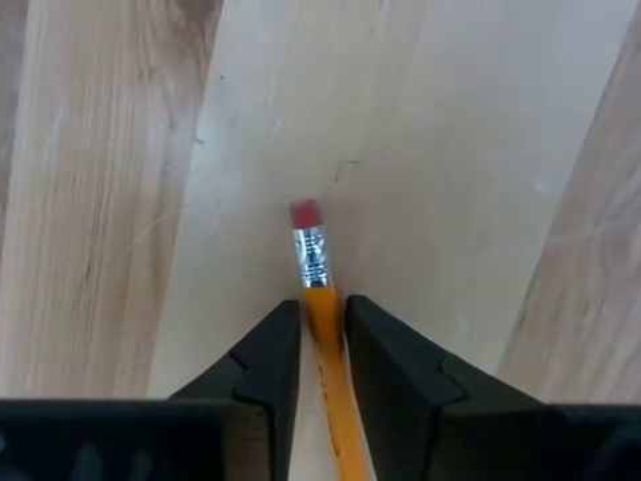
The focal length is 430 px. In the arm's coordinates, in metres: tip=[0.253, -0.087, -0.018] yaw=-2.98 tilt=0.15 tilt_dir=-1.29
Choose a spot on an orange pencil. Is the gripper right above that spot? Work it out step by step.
Orange pencil: pixel (309, 235)
Spot straight below the gripper: (327, 320)
Error right in the image ≈ -0.004 m
Error up in the image ≈ 0.023 m
Image right, in the arm's axes = (cos(yaw), sin(yaw)) = (cos(-2.98), sin(-2.98)) = (-0.987, -0.161)
Image up, in the arm's axes = (-sin(yaw), cos(yaw)) = (0.161, -0.987)
Move = error right × image right + error up × image up = -0.004 × (-0.987, -0.161) + 0.023 × (0.161, -0.987) = (0.008, -0.022) m
Target = tip + move = (0.253, -0.087) + (0.008, -0.022) = (0.261, -0.109) m
Distance to move = √(0.008² + (-0.022)²) = 0.023 m
Lined up (within 0.02 m)? 0.023 ≥ 0.02, so no
